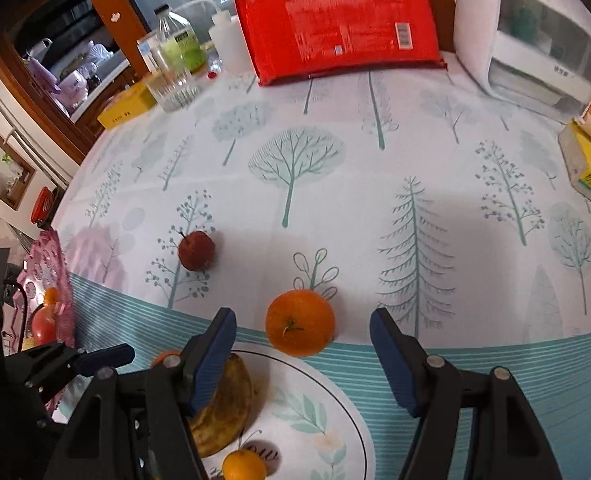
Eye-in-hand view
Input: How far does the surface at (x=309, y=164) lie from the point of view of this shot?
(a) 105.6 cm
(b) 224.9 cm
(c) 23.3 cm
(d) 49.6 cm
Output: (c)
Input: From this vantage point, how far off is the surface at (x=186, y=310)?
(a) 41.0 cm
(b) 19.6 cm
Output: (b)
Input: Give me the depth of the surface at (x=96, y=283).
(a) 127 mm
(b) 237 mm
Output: (b)
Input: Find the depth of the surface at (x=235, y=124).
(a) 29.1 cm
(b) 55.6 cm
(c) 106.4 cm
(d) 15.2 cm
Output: (a)
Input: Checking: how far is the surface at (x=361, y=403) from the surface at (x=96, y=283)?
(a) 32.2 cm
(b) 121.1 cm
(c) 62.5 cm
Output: (a)
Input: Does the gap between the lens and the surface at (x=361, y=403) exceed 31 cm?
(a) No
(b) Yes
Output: (a)
